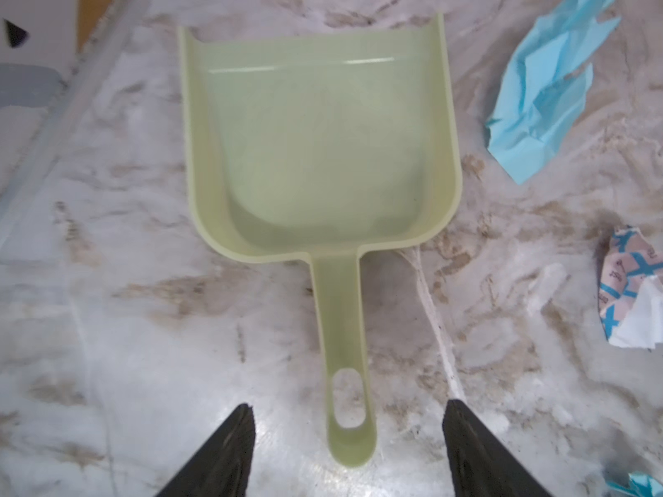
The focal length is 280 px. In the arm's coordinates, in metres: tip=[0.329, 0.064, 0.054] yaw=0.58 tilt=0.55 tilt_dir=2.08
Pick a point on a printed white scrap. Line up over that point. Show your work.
Printed white scrap: at (644, 301)
Going straight down, the gripper lands at: (341, 379)
Gap right in the image ≈ 0.150 m
Gap up in the image ≈ 0.036 m
Image right, in the arm's axes = (cos(yaw), sin(yaw)) = (cos(0.58), sin(0.58)) = (0.836, 0.548)
Image up, in the arm's axes = (-sin(yaw), cos(yaw)) = (-0.548, 0.836)
Move = gap right × image right + gap up × image up = 0.150 × (0.836, 0.548) + 0.036 × (-0.548, 0.836) = (0.106, 0.112) m
Goal = tip + move = (0.329, 0.064) + (0.106, 0.112) = (0.435, 0.176) m
Distance to move = √(0.106² + 0.112²) = 0.154 m
Lined up to begin with (within 0.02 m)? 0.154 ≥ 0.02, so no
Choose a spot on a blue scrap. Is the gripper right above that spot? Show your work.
Blue scrap: at (545, 86)
Going straight down, the gripper lands at: (341, 379)
Gap right in the image ≈ 0.101 m
Gap up in the image ≈ 0.134 m
Image right, in the arm's axes = (cos(yaw), sin(yaw)) = (cos(0.58), sin(0.58)) = (0.836, 0.548)
Image up, in the arm's axes = (-sin(yaw), cos(yaw)) = (-0.548, 0.836)
Move = gap right × image right + gap up × image up = 0.101 × (0.836, 0.548) + 0.134 × (-0.548, 0.836) = (0.011, 0.167) m
Goal = tip + move = (0.329, 0.064) + (0.011, 0.167) = (0.340, 0.231) m
Distance to move = √(0.011² + 0.167²) = 0.167 m
Lined up (within 0.02 m)? 0.167 ≥ 0.02, so no
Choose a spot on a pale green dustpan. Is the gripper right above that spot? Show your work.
Pale green dustpan: at (321, 150)
Going straight down, the gripper lands at: (341, 379)
Gap right in the image ≈ -0.010 m
Gap up in the image ≈ 0.109 m
Image right, in the arm's axes = (cos(yaw), sin(yaw)) = (cos(0.58), sin(0.58)) = (0.836, 0.548)
Image up, in the arm's axes = (-sin(yaw), cos(yaw)) = (-0.548, 0.836)
Move = gap right × image right + gap up × image up = -0.010 × (0.836, 0.548) + 0.109 × (-0.548, 0.836) = (-0.068, 0.086) m
Goal = tip + move = (0.329, 0.064) + (-0.068, 0.086) = (0.261, 0.150) m
Distance to move = √((-0.068)² + 0.086²) = 0.110 m
Lined up (within 0.02 m)? 0.110 ≥ 0.02, so no
